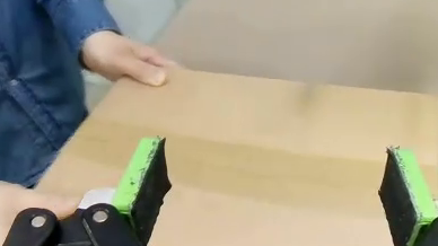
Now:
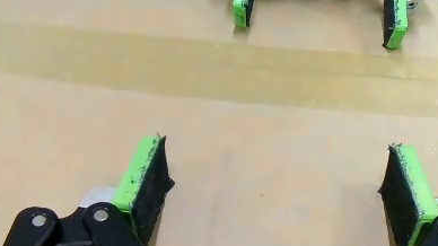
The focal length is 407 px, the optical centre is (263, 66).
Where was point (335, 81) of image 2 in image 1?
[360, 195]
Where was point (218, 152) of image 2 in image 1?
out of view
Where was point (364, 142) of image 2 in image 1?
[367, 244]
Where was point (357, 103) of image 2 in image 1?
[371, 213]
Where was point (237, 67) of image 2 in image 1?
[296, 180]
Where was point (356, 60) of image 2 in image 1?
[378, 177]
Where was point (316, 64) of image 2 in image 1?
[349, 181]
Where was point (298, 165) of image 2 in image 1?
out of view
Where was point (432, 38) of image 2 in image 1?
out of view
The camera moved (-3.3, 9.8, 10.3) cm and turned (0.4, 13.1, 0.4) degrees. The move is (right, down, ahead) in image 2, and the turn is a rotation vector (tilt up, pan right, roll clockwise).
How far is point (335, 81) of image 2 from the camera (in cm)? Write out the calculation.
Same point in image 1: (360, 195)
Lens distortion: too large to triangulate
Depth: about 21.8 cm
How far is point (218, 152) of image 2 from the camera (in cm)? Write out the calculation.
Same point in image 1: out of view, so can't triangulate
Depth: about 17.4 cm
